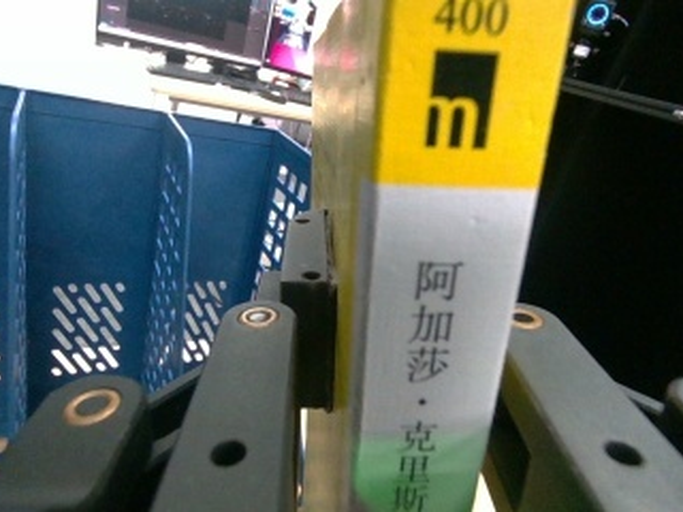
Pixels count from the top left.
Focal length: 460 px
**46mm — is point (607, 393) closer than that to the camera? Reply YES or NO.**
NO.

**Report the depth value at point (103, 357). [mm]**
377mm.

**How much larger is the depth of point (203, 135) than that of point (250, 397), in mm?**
270mm.

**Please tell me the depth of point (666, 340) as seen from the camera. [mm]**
1202mm.

